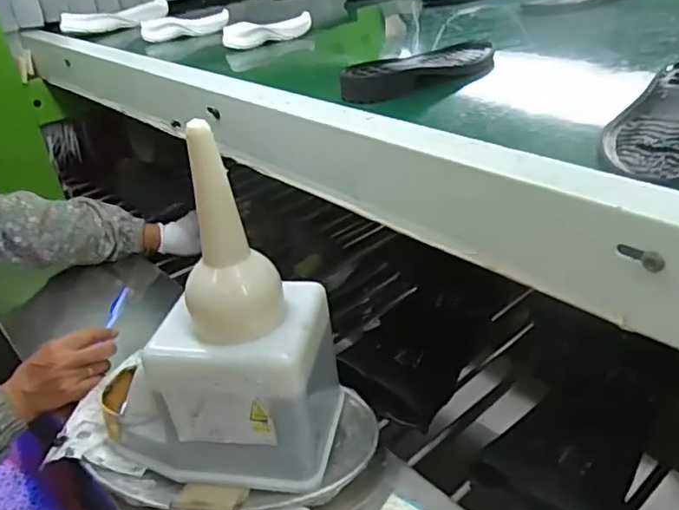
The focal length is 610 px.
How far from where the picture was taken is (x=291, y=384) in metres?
0.54

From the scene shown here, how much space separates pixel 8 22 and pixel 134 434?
1.01 metres

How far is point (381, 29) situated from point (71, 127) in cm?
87.9

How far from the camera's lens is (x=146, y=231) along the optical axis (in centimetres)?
110.3

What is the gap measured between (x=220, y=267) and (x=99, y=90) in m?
0.71

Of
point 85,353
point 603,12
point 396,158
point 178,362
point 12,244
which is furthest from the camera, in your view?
point 12,244

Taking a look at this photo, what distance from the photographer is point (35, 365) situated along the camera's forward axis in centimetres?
76.0

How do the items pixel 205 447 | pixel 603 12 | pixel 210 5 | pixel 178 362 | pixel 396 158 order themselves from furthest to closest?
pixel 210 5 → pixel 603 12 → pixel 205 447 → pixel 178 362 → pixel 396 158

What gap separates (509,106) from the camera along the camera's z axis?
565 mm

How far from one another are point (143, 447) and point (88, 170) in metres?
0.95

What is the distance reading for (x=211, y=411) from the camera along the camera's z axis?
57.3cm

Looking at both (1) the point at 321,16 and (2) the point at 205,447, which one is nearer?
(2) the point at 205,447

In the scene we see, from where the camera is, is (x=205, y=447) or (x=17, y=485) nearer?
(x=205, y=447)

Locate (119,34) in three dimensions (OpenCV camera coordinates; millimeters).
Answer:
(-428, -430, 1187)

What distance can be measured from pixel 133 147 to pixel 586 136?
1199mm

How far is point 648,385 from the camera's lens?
2.173 ft

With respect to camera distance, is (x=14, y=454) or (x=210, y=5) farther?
(x=210, y=5)

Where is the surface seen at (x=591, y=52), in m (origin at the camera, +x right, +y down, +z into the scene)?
(0.287, -0.230, 0.679)

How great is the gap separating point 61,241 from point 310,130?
0.65m

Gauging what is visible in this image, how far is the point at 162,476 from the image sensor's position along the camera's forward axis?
62.9 cm

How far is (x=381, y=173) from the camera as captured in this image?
513 millimetres

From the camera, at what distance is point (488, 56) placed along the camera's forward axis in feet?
2.30

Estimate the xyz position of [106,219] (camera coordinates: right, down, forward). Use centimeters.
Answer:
(-40.1, -6.2, 105.6)
